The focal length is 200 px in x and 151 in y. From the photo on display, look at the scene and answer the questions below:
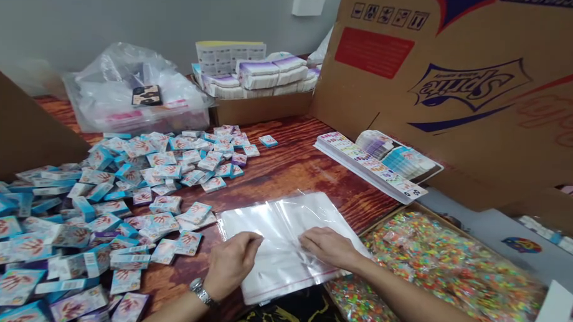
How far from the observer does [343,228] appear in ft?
1.449

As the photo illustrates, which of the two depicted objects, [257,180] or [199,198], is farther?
[257,180]

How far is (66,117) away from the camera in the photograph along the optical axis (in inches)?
24.45

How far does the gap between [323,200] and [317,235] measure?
16.6 centimetres

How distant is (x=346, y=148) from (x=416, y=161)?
19.0cm

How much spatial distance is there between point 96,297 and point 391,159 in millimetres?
767

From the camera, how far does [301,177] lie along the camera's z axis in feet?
1.885

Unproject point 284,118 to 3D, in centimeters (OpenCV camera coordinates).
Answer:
(-1.3, -21.8, 82.0)

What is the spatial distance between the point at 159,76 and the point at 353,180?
2.402 ft

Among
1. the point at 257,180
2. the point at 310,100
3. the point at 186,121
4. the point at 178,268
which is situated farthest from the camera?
the point at 310,100

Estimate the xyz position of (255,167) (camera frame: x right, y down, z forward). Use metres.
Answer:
(-0.095, 0.027, 0.590)

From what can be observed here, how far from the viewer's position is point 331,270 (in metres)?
0.359

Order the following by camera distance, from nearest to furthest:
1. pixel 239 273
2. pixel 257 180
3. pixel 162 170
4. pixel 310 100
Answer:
pixel 239 273 < pixel 162 170 < pixel 257 180 < pixel 310 100

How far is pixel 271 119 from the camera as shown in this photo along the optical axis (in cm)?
78.7

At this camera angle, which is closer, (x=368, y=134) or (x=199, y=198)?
(x=199, y=198)

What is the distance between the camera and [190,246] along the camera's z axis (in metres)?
0.347

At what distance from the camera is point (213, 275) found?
0.236 m

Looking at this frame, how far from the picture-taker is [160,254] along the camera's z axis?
33.1 cm

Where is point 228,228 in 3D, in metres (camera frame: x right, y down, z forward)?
(-0.130, 0.200, 0.403)

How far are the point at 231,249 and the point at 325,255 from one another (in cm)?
17.1

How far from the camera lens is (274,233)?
1.342 feet

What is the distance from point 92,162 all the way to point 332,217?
59.8 centimetres
